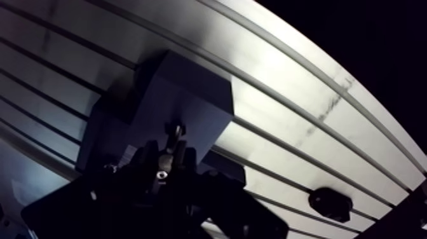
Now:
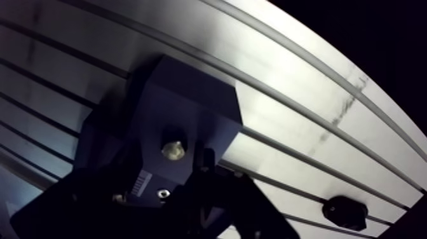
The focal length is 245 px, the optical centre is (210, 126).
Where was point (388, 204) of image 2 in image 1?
[374, 201]
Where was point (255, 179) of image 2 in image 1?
[245, 165]
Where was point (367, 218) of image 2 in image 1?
[352, 212]
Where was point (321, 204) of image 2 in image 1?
[307, 194]
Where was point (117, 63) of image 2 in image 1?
[126, 55]
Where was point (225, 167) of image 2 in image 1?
[217, 152]
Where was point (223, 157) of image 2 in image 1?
[216, 143]
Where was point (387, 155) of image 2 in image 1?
[372, 152]
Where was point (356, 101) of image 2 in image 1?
[341, 99]
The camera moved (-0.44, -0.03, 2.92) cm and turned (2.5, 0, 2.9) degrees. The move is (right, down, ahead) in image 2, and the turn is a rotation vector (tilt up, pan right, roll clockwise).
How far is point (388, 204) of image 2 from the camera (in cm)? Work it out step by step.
Same point in image 1: (374, 201)
Lens distortion: too large to triangulate
Depth ≈ 34.0 cm
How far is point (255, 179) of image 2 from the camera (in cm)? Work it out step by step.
Same point in image 1: (245, 165)
Lens distortion: small
With the camera's turn undone = (245, 165) rotated by (-2.5, 0, -2.9) degrees = (247, 174)
Parallax in x = 247 − 255 = -8 px, too small to triangulate
Depth ≈ 29.7 cm
